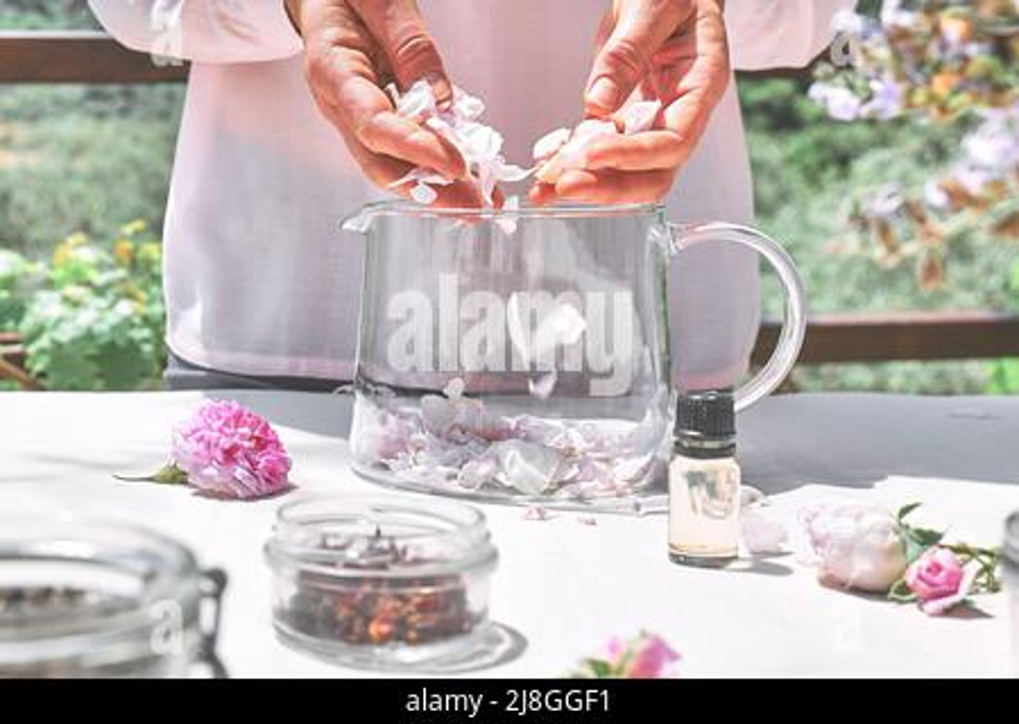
Query: How wide is the glass pitcher handle, so I know how far to open the claw?
(A) 56 mm
(B) 36 mm
Result: (A)
Query: Find the true width of the black bottle cap.
Result: 24 mm.
Query: length the small glass bottle please
(A) 66 mm
(B) 32 mm
Result: (A)
Query: Tell me the width of the small glass bottle in the real world.
(A) 15 mm
(B) 27 mm
Result: (B)
Query: How far back from the lens is the glass pitcher?
(A) 609 mm
(B) 1147 mm
Result: (B)
Query: What's the end-to-end length of the glass pitcher?
(A) 186 mm
(B) 108 mm
Result: (A)
